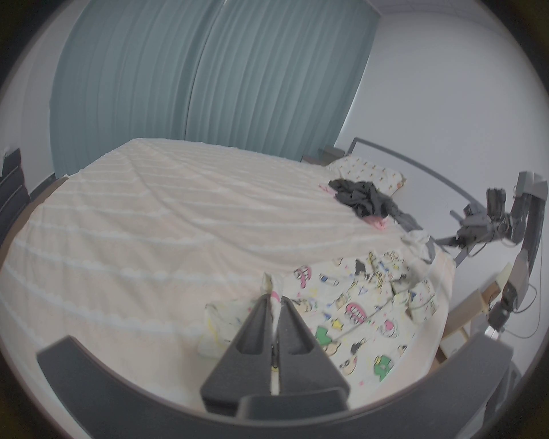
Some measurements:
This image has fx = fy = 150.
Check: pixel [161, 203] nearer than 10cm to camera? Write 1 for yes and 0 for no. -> 0
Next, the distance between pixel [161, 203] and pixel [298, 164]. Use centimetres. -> ~108.7cm.
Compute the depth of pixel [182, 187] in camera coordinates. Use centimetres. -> ~39.1cm.
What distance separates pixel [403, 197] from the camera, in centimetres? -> ~98.5cm.
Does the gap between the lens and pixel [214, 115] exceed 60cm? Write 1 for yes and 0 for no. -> 1
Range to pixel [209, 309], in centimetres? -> ~16.7cm.
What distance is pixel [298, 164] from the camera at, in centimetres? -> ~118.2cm.
